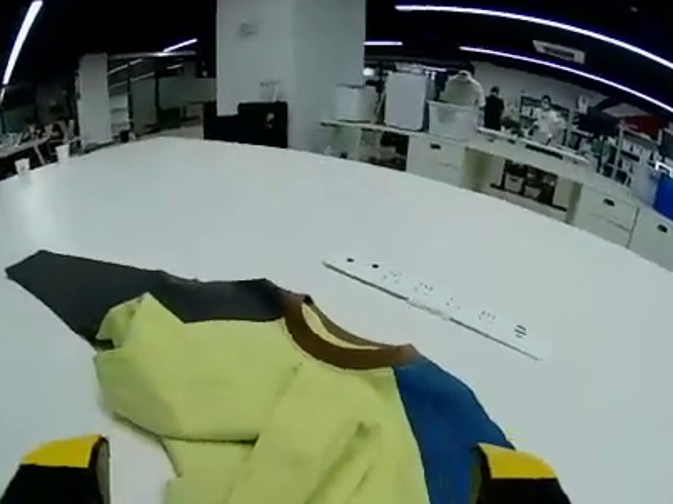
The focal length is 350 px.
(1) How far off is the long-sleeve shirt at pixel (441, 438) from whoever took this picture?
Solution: It's 0.213 m away.
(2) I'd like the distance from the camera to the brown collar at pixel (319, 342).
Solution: The camera is 0.294 m from the brown collar at pixel (319, 342).
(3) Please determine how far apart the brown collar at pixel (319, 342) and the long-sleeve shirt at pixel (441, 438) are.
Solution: Around 0.131 m, point to point.
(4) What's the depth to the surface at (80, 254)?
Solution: About 0.427 m.
